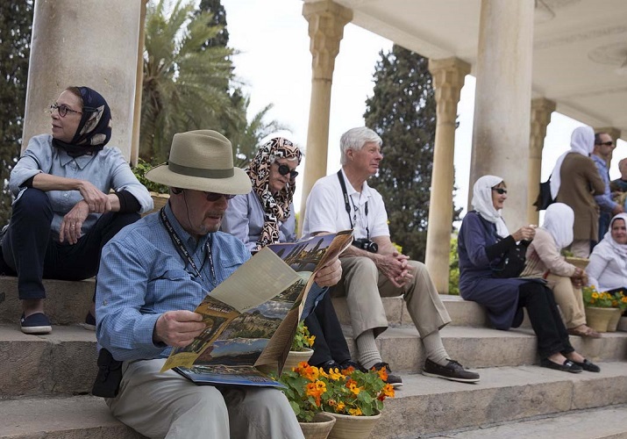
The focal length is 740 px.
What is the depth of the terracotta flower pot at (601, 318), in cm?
798.0
